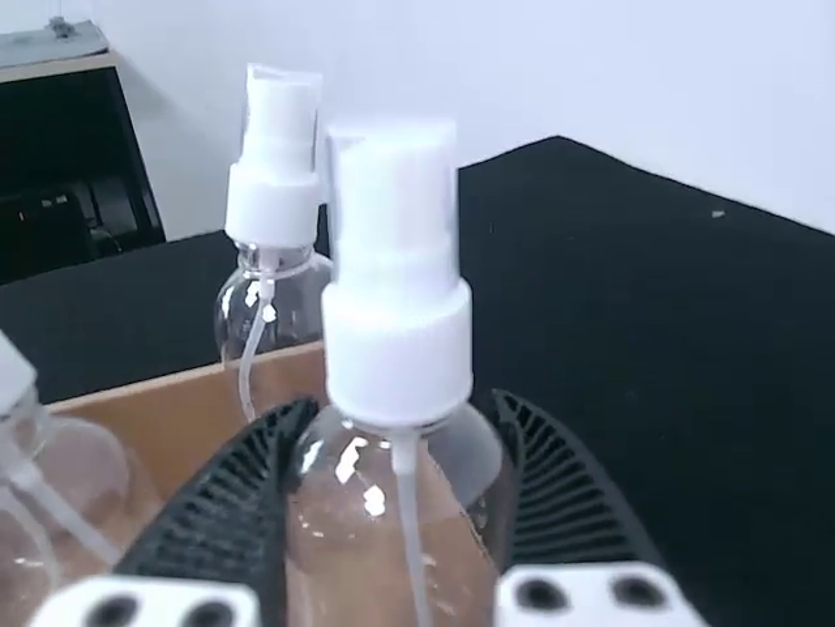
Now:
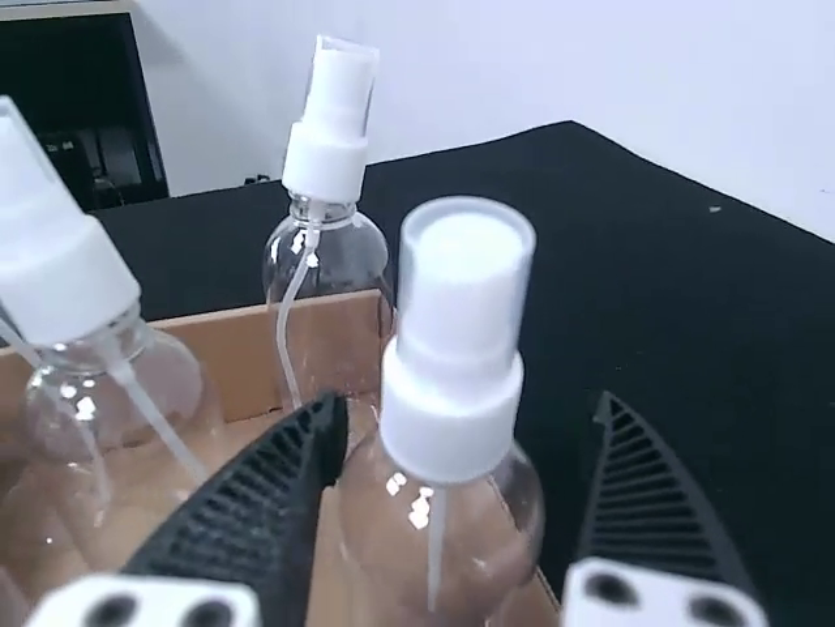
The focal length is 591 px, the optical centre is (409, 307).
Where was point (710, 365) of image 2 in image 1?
[728, 385]
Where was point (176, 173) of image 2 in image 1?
[173, 219]
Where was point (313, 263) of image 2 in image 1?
[270, 316]
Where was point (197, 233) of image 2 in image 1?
[173, 283]
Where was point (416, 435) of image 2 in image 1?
moved
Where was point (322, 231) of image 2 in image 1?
[277, 281]
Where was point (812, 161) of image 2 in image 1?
[813, 156]
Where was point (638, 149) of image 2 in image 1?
[631, 159]
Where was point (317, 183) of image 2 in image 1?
[263, 228]
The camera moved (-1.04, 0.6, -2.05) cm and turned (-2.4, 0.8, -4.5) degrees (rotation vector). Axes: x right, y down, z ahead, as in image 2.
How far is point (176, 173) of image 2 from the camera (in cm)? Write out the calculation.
Same point in image 1: (173, 219)
Lens distortion: small
Without the rotation = (173, 219) rotated by (2.4, -0.8, 4.5) degrees = (170, 174)
Shift in x = 170 - 176 = -6 px, too small to triangulate
Estimated depth ~ 167.4 cm
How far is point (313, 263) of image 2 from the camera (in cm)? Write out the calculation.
Same point in image 1: (270, 316)
Lens distortion: small
Without the rotation = (270, 316) rotated by (2.4, -0.8, 4.5) degrees = (262, 280)
Shift in x = 262 - 313 = -51 px
Pixels from centre = 262 - 409 = -147 px
Depth = (focal length * move right - pixels from centre * move ahead) / shift = (591 * (-1.04) - (-147) * (-2.05)) / (-51) = (-614.64 - 301.35) / (-51) = -915.99 / (-51) = 18.0 cm
